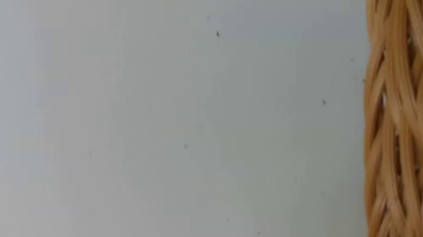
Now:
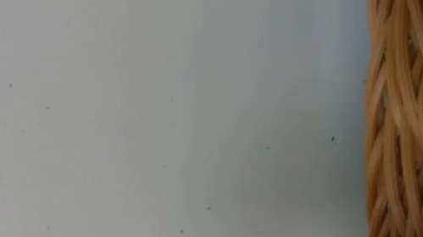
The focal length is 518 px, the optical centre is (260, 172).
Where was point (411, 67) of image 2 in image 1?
moved
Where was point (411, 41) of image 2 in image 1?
moved
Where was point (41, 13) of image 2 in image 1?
[280, 167]
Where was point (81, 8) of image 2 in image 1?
[309, 160]
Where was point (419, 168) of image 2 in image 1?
moved
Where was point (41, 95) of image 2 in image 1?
[281, 231]
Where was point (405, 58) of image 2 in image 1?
moved
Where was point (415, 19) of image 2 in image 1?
moved
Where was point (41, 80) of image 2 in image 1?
[281, 220]
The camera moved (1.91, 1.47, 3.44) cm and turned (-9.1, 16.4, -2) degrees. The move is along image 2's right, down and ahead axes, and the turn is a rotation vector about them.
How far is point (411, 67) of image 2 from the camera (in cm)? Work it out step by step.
Match in image 1: it moved, so can't triangulate
Depth by eye ≈ 12.1 cm
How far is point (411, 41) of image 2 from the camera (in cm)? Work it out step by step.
Match in image 1: it moved, so can't triangulate
Depth by eye ≈ 12.2 cm
